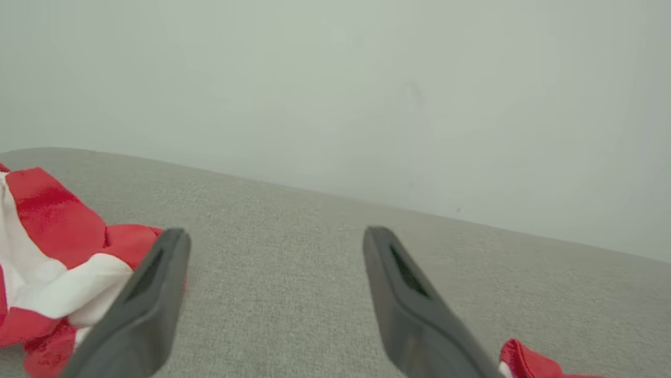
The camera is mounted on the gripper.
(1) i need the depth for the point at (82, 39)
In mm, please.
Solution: ~585 millimeters
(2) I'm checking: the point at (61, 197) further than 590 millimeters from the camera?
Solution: nope
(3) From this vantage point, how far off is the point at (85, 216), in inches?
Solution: ~10.2 inches
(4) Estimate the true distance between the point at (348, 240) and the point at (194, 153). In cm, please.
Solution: ~40.8 centimeters
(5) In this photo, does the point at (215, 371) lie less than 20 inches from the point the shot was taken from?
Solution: yep
